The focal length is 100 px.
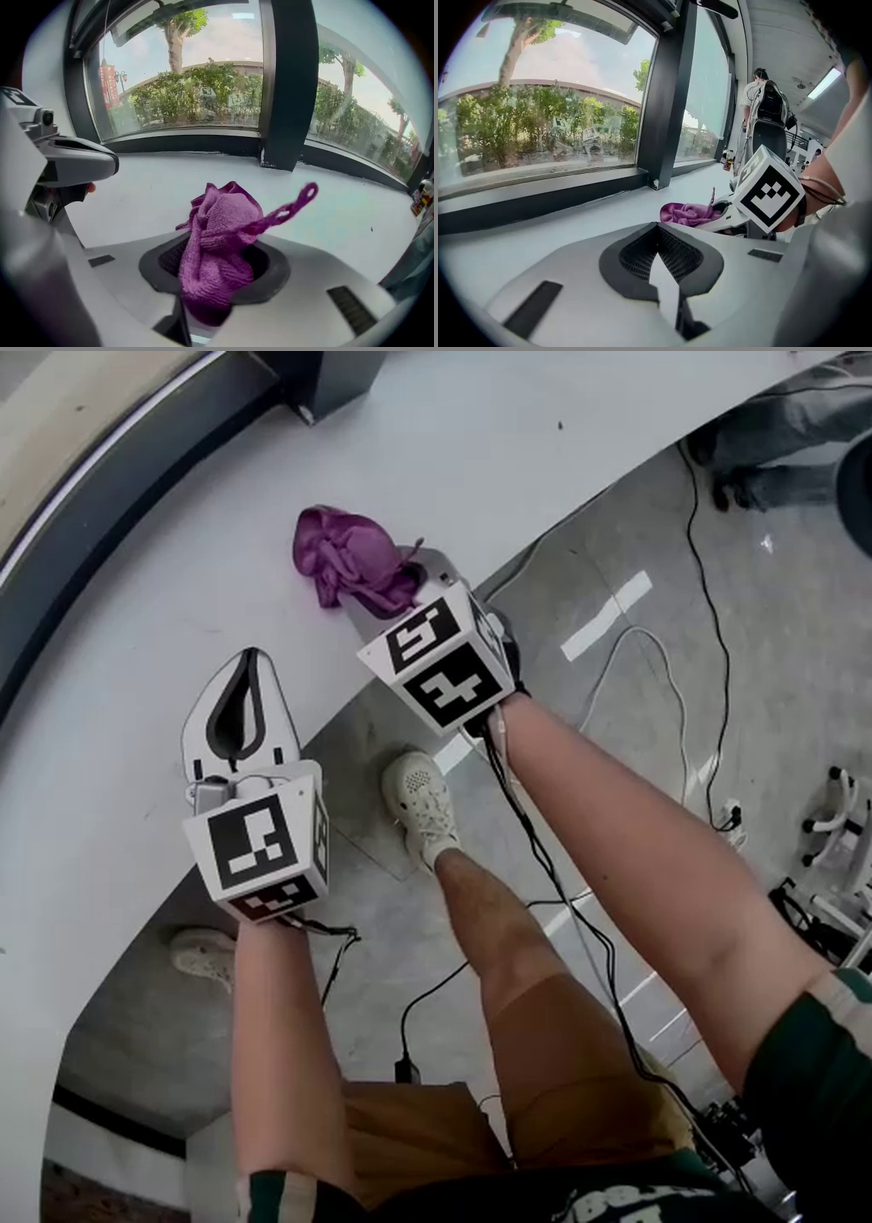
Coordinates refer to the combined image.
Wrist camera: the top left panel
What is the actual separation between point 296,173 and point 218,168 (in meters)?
0.17

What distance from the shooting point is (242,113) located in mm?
263

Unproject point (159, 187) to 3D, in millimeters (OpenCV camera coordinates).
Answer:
(-105, 21, 173)

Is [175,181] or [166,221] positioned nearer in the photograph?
[166,221]

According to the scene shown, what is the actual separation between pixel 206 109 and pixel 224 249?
1.091 ft

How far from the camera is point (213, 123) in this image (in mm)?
296

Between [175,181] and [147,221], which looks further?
[175,181]

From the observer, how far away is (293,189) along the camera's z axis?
155 mm

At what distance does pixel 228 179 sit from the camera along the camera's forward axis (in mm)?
183

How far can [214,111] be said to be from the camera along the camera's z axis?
0.28m

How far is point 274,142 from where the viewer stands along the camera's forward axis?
0.17 m

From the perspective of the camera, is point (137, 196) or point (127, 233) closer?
point (127, 233)

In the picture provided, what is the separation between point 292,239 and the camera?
0.09m

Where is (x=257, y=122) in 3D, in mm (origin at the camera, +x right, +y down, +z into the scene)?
(114, -152, 261)

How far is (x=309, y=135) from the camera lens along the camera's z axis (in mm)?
215

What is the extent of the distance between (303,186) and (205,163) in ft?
0.67

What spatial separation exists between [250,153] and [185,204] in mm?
185
